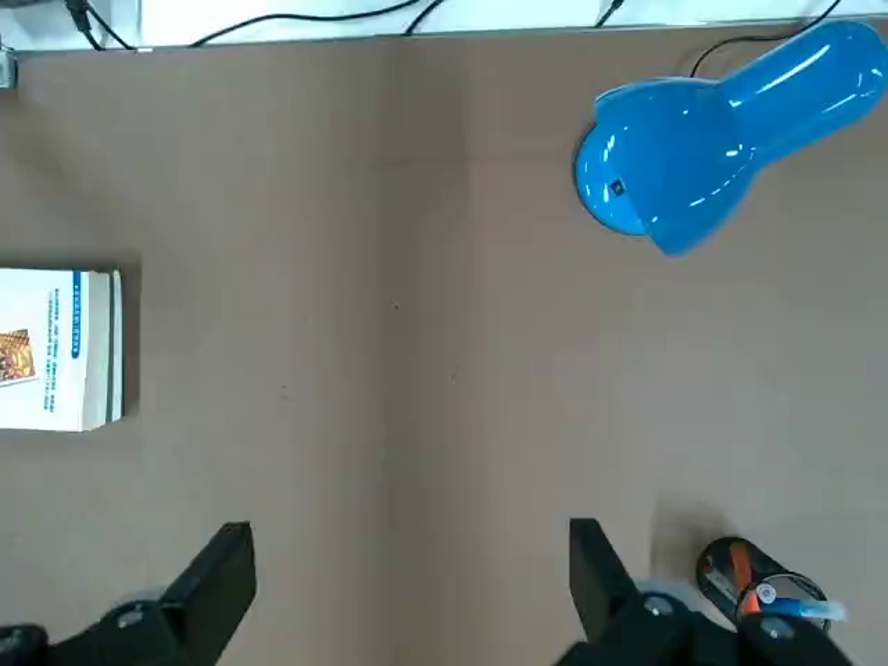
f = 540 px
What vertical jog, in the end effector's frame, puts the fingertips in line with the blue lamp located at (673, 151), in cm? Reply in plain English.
The up/down move of the end effector in its own frame that lines it up with the blue lamp located at (673, 151) is 13.6 centimetres up.
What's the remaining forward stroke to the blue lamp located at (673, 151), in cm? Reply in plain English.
The along-axis distance from the fingertips to the blue lamp located at (673, 151) works out to 14.6 centimetres.
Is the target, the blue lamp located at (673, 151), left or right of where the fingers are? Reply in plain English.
The blue lamp located at (673, 151) is positioned to the gripper's right.
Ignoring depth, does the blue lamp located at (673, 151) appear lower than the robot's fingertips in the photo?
No.
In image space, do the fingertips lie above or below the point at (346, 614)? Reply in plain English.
The fingertips appear above the point at (346, 614) in the picture.
